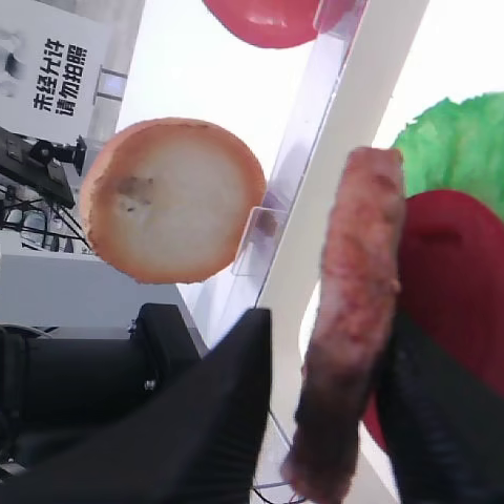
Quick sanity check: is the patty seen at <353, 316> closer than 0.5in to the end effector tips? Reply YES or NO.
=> NO
